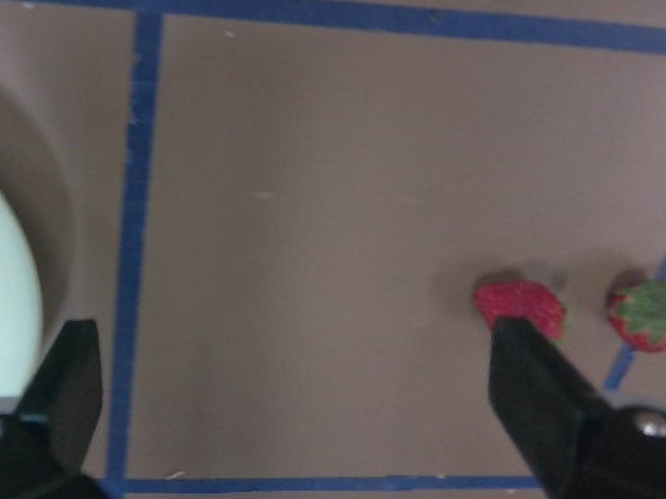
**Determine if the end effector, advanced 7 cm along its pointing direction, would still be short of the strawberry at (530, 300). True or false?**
true

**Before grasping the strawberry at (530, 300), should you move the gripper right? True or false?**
true

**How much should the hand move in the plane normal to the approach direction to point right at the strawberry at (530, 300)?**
right by 10.3 cm; down by 3.4 cm

